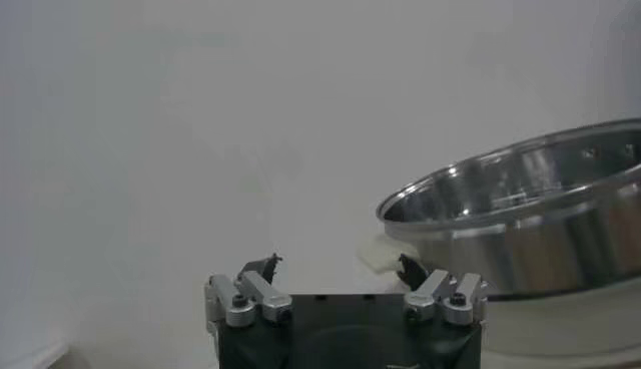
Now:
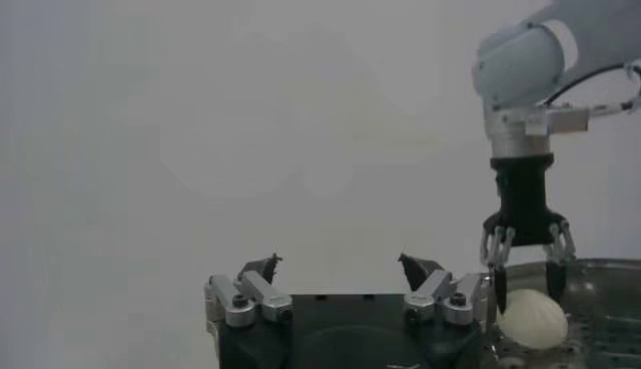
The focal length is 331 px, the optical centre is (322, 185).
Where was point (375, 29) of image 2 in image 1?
out of view
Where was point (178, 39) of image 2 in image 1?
out of view
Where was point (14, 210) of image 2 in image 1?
out of view
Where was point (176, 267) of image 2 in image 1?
[136, 208]
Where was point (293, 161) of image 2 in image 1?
[246, 84]
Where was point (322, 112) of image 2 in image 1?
[270, 28]
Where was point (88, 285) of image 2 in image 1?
[40, 238]
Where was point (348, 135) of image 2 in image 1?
[300, 51]
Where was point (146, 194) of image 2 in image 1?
[88, 133]
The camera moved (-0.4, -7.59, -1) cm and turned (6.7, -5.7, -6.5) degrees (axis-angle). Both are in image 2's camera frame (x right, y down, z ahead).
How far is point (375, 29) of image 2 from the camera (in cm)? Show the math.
Match in image 1: out of view, so can't triangulate
Depth ≈ 63.2 cm
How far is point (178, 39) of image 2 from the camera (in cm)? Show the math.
Match in image 1: out of view, so can't triangulate
Depth ≈ 58.1 cm
